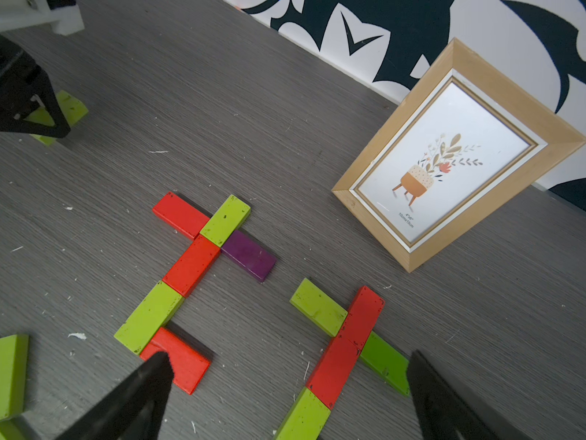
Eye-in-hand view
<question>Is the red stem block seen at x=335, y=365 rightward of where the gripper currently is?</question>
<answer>yes</answer>
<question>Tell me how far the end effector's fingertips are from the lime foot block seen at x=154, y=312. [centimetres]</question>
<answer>20.3 cm</answer>
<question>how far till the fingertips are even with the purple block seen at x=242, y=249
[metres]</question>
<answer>0.174 m</answer>
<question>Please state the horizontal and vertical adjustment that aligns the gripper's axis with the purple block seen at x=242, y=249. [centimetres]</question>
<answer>left: 6.1 cm, then down: 6.3 cm</answer>
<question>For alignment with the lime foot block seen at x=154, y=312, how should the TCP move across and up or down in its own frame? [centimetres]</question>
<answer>left: 13.8 cm, then down: 9.4 cm</answer>
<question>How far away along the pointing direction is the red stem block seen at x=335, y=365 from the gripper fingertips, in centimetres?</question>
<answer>9.8 cm</answer>
